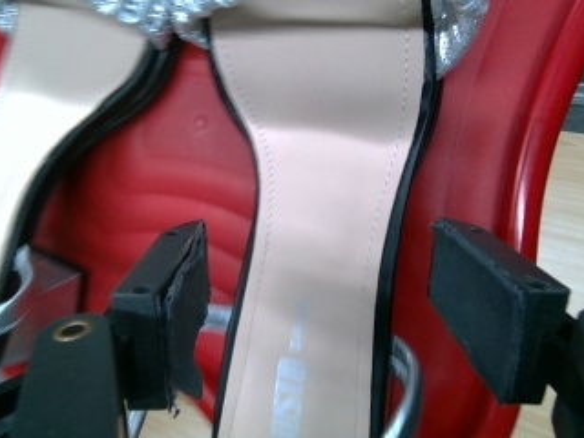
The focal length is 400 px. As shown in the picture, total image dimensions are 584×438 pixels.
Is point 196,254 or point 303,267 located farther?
point 303,267

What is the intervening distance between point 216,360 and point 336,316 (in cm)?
8.2

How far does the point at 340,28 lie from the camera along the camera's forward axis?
0.133 metres

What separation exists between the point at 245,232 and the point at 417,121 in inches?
3.28

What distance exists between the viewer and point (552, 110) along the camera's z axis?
0.424ft

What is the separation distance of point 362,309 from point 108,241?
13.7 cm

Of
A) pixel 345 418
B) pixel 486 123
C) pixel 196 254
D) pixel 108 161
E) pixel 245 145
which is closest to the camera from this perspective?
pixel 196 254

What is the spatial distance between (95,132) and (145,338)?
13.5 centimetres

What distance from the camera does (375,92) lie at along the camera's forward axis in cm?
13.1

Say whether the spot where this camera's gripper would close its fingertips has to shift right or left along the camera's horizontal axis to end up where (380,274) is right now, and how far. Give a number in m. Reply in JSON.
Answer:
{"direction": "right", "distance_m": 0.019}

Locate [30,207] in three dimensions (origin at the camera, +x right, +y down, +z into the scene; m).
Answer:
(-0.110, -0.005, 0.164)

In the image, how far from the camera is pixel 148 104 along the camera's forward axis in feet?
0.579

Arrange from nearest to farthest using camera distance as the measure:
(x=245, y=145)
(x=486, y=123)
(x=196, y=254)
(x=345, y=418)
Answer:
(x=196, y=254) → (x=345, y=418) → (x=486, y=123) → (x=245, y=145)

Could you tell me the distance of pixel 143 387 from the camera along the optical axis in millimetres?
70

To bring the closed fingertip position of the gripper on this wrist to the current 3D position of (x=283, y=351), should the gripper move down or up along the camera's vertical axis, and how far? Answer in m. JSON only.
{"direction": "down", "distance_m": 0.035}

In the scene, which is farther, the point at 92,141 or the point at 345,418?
the point at 92,141

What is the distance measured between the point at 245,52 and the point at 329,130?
4.4 centimetres

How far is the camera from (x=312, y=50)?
13.6cm

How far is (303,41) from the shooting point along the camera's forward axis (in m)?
0.137

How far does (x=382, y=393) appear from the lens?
11.5cm

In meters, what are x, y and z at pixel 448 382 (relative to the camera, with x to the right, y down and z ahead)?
(0.058, 0.061, 0.148)

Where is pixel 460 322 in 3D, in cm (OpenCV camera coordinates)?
(3.7, 2.3, 8.8)

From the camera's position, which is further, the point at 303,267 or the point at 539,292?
the point at 303,267

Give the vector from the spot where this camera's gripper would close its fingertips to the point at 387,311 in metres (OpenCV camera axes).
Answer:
(0.021, 0.021, 0.006)

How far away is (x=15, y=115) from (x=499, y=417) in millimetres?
230

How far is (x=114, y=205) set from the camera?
193mm

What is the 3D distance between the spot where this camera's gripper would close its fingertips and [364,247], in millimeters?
19
